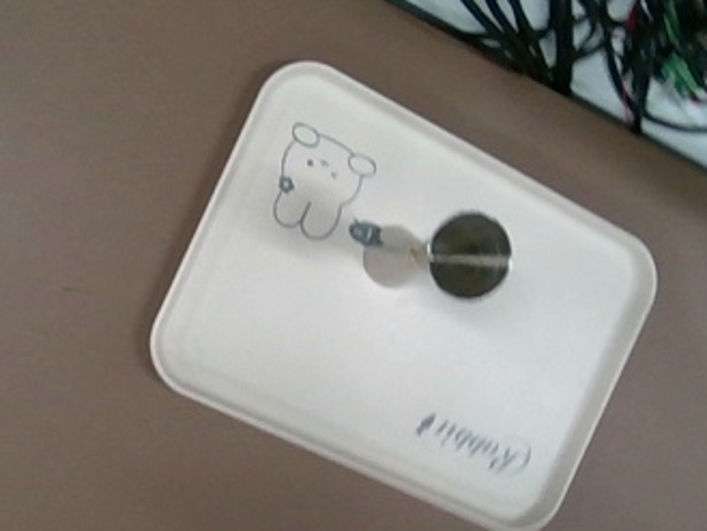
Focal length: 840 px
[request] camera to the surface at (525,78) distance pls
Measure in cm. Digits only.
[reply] 58
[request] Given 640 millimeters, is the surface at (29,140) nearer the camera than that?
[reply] Yes
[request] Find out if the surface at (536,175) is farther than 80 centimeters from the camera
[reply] No
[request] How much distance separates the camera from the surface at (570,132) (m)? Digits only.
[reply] 0.60
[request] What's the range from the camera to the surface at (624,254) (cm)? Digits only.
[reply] 61
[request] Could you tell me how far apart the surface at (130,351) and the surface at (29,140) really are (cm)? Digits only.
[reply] 14
